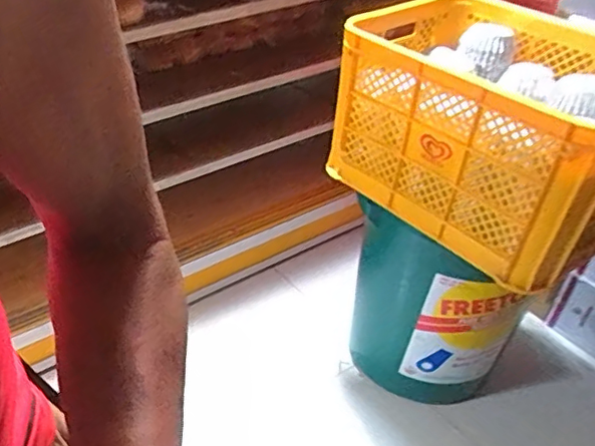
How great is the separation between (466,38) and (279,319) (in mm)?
871

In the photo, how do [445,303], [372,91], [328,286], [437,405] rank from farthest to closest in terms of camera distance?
[328,286]
[437,405]
[445,303]
[372,91]

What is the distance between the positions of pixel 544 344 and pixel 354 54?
1.004 metres

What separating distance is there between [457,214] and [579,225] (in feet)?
0.587

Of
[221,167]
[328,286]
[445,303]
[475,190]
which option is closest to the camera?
[475,190]

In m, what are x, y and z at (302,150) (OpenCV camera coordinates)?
(0.008, -0.193, 1.620)

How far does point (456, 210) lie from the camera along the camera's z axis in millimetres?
1015

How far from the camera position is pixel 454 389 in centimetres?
137.4

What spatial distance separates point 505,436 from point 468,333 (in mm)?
324

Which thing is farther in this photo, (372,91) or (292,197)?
(292,197)

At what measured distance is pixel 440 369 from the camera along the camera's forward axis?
1.311 m

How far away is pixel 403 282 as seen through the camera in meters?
1.297

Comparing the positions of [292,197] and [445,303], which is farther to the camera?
[292,197]

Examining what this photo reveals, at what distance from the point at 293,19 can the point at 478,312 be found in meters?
0.886

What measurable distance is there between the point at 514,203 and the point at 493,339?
0.435 meters

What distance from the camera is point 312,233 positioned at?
5.248 ft

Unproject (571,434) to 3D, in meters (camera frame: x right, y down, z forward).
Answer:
(0.628, 0.494, 1.375)

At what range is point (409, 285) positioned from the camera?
128.1 cm

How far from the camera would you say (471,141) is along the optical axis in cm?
95.3

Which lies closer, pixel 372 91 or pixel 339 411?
pixel 372 91

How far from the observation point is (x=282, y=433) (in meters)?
1.500

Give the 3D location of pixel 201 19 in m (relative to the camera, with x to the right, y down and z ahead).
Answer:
(-0.255, -0.524, 1.542)

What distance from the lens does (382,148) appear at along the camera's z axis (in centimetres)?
109.6
